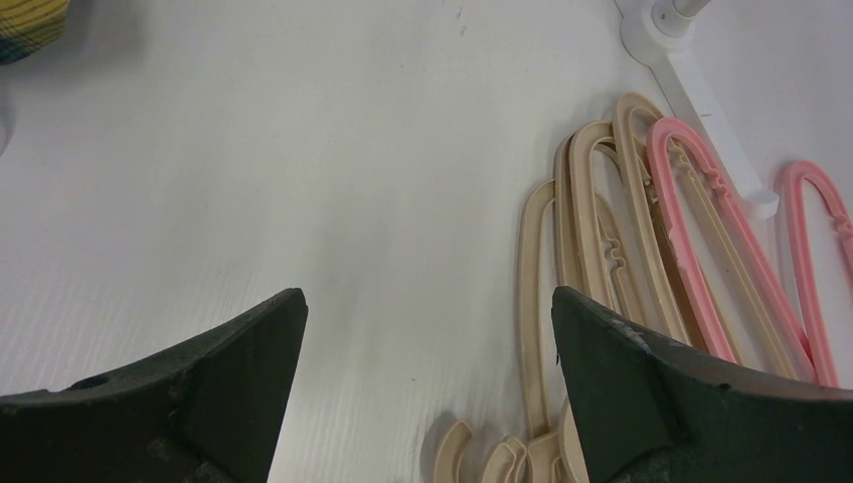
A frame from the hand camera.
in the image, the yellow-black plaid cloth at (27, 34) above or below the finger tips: above
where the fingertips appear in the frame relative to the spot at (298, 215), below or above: below
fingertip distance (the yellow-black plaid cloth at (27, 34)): 0.23 m
